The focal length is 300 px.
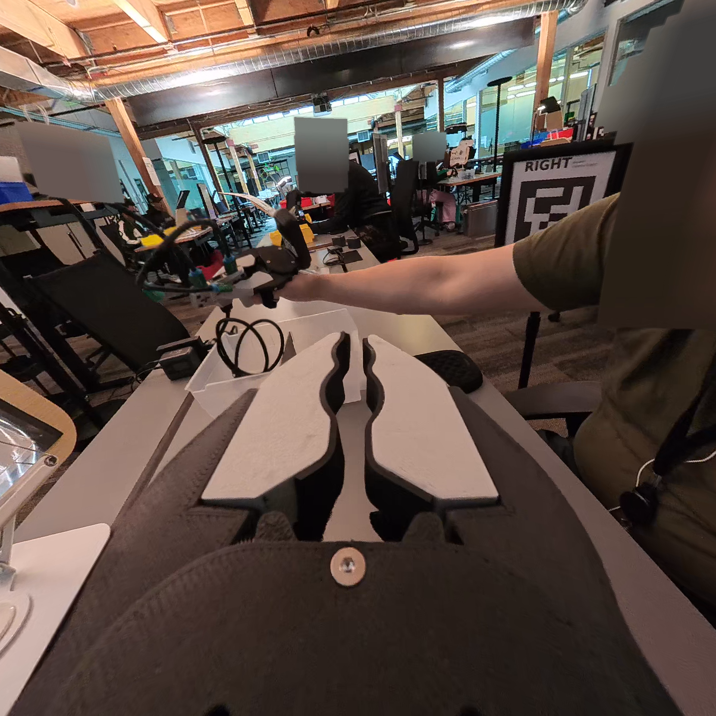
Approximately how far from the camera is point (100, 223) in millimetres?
3975

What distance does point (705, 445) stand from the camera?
0.300 meters

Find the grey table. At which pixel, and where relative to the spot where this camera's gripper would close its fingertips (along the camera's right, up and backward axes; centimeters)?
[116, 445], offset (-44.7, -17.2, -41.3)

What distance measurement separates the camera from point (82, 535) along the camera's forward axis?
401mm

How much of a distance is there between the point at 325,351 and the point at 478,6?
6857 mm

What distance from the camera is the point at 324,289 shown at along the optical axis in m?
0.566

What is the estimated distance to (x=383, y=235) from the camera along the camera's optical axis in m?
2.254

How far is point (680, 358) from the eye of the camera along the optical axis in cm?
32.4

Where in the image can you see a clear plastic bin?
[217, 383]

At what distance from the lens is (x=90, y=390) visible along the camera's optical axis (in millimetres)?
2282

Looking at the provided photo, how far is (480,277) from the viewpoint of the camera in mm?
509

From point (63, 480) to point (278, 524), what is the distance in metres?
0.672

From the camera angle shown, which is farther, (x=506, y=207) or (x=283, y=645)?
(x=506, y=207)

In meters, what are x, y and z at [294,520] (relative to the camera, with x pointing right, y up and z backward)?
(-0.015, -0.039, -0.072)

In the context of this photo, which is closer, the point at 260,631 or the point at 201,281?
the point at 260,631

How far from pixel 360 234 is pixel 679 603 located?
2.307 m

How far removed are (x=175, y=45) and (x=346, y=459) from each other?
649.2 centimetres

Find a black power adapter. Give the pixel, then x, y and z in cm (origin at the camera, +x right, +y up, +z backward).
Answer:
[180, 362], at (-42.5, -1.0, -71.9)

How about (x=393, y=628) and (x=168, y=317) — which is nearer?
(x=393, y=628)

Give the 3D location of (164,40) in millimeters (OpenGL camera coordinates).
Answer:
(-2657, 4359, -4129)
